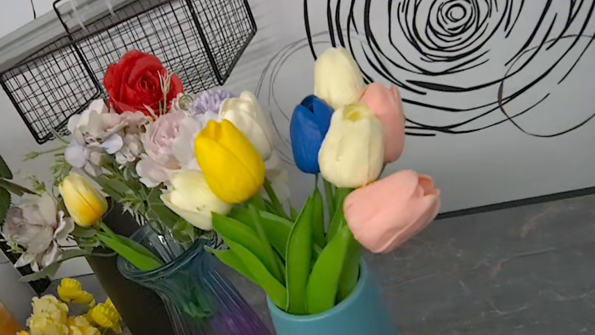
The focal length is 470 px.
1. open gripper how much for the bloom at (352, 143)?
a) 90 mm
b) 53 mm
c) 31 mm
c
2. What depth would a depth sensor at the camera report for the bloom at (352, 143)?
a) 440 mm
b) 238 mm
b
